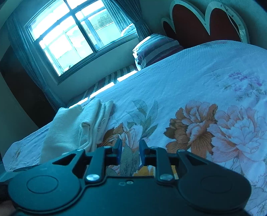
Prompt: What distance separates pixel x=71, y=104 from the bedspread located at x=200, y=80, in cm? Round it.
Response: 188 cm.

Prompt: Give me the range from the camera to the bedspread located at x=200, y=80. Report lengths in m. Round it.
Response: 0.25 m.

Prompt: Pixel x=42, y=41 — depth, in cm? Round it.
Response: 154 cm.

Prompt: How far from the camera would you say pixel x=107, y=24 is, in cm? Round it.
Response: 235 cm.

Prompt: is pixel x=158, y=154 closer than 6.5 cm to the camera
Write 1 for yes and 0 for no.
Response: 0

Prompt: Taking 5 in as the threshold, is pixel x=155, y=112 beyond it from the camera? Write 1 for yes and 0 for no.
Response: 1

